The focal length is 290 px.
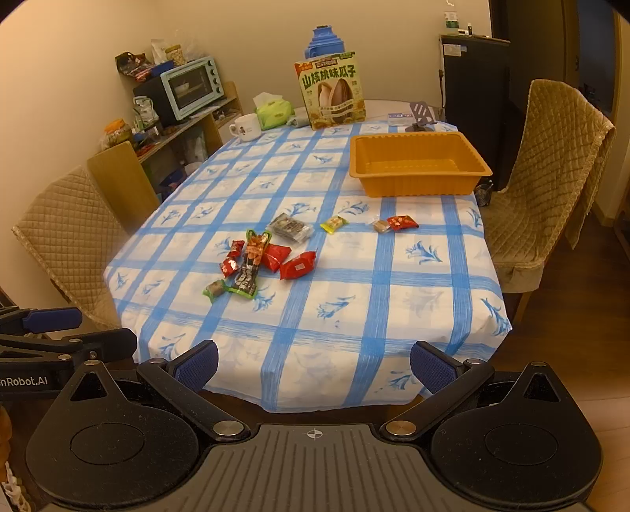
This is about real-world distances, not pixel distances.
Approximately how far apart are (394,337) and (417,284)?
9.4cm

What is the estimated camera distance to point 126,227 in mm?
1381

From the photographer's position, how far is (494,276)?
1.326 feet

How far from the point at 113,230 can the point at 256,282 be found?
1.102m

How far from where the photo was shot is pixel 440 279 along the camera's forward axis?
0.405 metres

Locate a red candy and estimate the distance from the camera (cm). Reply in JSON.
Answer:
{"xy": [401, 221], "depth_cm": 48.2}

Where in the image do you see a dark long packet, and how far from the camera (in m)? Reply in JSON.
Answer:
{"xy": [247, 271], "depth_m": 0.455}

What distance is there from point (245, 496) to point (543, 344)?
140.5 centimetres

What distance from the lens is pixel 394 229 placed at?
0.481m

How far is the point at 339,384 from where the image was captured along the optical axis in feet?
1.161

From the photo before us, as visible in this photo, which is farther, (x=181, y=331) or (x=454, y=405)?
(x=181, y=331)

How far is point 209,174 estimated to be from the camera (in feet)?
2.746

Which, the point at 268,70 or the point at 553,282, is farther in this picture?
the point at 268,70

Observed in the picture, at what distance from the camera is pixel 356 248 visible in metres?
0.483

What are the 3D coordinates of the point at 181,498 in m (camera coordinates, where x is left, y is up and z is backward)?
(0.023, -0.038, -0.035)

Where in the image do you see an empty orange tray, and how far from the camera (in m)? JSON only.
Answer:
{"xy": [417, 184], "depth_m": 0.525}

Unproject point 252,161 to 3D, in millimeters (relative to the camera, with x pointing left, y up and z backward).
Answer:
(189, 333, -825)

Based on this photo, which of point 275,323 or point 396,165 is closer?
point 275,323

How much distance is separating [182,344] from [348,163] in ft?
1.837

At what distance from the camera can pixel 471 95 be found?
966 mm
